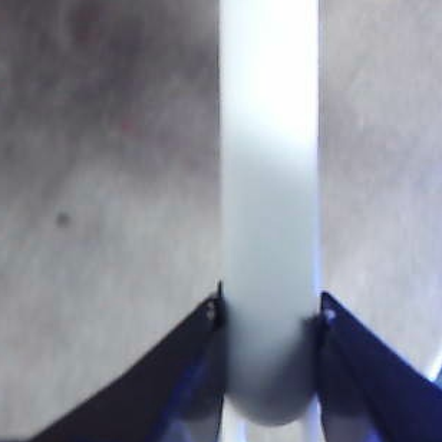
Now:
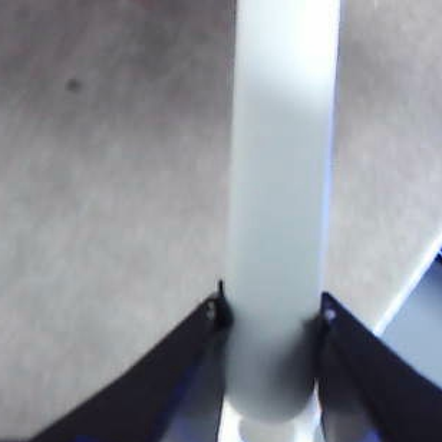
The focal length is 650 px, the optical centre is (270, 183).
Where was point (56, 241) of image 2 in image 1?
[46, 379]
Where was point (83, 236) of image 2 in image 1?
[75, 371]
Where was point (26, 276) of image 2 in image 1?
[14, 418]
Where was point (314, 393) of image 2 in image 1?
moved
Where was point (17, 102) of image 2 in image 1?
[4, 237]
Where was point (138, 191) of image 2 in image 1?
[132, 322]
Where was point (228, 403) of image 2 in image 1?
moved
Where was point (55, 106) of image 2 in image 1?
[43, 240]
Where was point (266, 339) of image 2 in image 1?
moved
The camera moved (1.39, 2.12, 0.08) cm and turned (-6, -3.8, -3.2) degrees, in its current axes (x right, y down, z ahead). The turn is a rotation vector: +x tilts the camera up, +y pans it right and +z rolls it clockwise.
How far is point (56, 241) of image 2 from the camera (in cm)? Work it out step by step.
In image 1: (46, 379)
Lens distortion: small
With the camera's turn undone = (46, 379) rotated by (6, 3.8, 3.2) degrees = (90, 293)
Parallax in y = 293 - 241 = 52 px
Pixels from centre = 293 - 183 = 110 px
Depth = (focal length × move down - pixels from centre × move ahead) / parallax = (650 × 2.12 - 110 × 0.08) / 52 = (1378 - 8.8) / 52 = 1369.2 / 52 = 26.3 cm
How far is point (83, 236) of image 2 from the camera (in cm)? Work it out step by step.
In image 1: (75, 371)
Lens distortion: small
With the camera's turn undone = (75, 371) rotated by (6, 3.8, 3.2) degrees = (117, 287)
Parallax in y = 287 - 236 = 51 px
Pixels from centre = 287 - 183 = 104 px
Depth = (focal length × move down - pixels from centre × move ahead) / parallax = (650 × 2.12 - 104 × 0.08) / 51 = (1378 - 8.32) / 51 = 1369.68 / 51 = 26.9 cm
